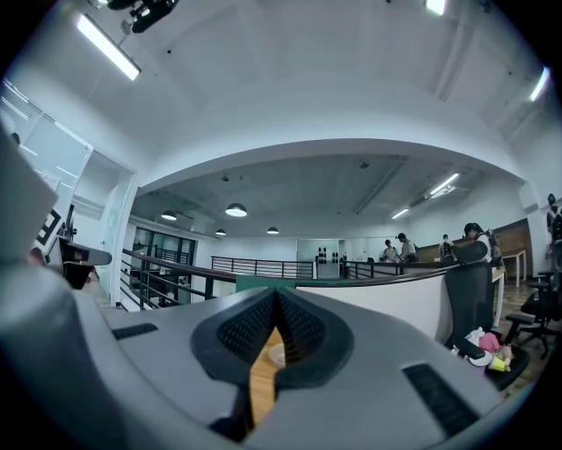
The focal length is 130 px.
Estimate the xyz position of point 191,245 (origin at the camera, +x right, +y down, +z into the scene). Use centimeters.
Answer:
(-389.0, 91.5, 518.8)

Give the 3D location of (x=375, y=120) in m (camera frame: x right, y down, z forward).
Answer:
(0.978, -1.066, 0.991)

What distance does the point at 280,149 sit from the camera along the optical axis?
120.5 cm

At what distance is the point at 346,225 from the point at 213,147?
4960 millimetres

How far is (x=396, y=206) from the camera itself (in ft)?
13.786

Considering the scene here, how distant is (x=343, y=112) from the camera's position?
1.084 meters

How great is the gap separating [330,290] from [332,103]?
5.952ft

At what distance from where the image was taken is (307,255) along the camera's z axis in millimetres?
5808

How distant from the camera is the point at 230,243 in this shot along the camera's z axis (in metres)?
5.606

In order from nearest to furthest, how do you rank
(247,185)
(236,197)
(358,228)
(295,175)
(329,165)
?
(329,165) → (295,175) → (247,185) → (236,197) → (358,228)

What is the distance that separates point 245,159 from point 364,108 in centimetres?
147.5

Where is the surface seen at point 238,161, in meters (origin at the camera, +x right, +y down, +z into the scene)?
(-0.480, -0.710, 1.376)

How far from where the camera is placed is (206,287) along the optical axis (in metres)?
1.035

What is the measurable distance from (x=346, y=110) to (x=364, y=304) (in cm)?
175.4

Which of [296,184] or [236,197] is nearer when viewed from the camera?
[296,184]

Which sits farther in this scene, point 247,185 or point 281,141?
point 247,185

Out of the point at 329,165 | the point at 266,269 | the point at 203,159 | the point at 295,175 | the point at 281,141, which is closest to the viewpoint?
the point at 281,141

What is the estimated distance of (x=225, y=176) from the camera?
3.010 meters

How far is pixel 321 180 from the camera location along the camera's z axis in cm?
340.2

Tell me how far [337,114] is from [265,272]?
5.960 meters

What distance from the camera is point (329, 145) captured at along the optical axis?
1.116 m

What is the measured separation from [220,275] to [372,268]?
376.0 cm

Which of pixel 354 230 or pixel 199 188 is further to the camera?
pixel 354 230
